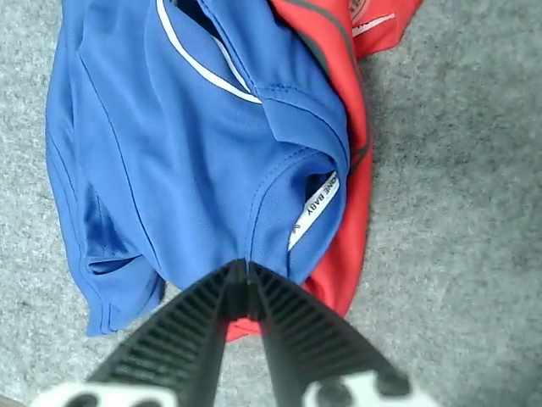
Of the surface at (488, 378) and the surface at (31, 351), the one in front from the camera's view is the surface at (488, 378).
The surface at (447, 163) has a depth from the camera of 21.4 cm.
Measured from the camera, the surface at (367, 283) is 22.9 cm away.
